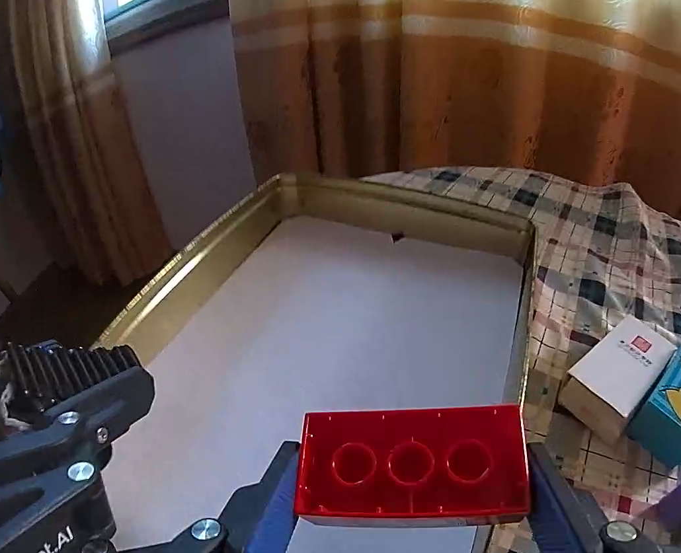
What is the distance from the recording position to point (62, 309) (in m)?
1.29

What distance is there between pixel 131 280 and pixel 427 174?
1201 millimetres

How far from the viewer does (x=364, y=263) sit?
28.0cm

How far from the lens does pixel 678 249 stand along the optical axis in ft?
0.90

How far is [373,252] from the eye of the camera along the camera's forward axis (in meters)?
0.29

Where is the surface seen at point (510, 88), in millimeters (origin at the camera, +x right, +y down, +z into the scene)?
(244, -301, 541)

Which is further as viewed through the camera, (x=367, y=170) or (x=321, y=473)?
(x=367, y=170)

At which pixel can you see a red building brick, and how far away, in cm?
[411,460], 9.8 cm

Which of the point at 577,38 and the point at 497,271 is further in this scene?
the point at 577,38

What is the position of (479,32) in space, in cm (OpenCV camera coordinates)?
(19.6, -40.2, 54.0)

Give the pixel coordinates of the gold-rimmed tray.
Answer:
(521,306)

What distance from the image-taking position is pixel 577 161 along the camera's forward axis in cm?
55.5

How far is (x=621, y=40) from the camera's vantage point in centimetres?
40.6

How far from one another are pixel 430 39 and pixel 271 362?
56.0cm

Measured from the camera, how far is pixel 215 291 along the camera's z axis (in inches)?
10.55

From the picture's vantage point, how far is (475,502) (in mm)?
86

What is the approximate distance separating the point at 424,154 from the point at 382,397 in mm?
563

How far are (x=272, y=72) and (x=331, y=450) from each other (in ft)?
2.29

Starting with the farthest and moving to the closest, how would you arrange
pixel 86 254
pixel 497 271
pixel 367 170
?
pixel 86 254
pixel 367 170
pixel 497 271
